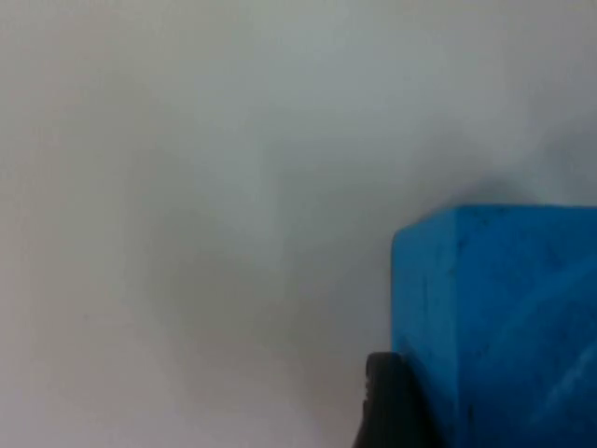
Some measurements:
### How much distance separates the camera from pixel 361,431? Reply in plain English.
It's 3.3in away.

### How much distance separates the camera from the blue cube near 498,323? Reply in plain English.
It's 3.4in away.

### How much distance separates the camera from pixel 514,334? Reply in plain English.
It's 3.4in away.

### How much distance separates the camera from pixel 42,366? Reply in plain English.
It's 5.2in away.

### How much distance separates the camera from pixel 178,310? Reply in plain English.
It's 5.3in away.

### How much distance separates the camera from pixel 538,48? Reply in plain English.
It's 5.9in away.

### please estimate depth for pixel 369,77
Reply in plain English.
Maybe 5.7in.

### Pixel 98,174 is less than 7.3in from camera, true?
yes

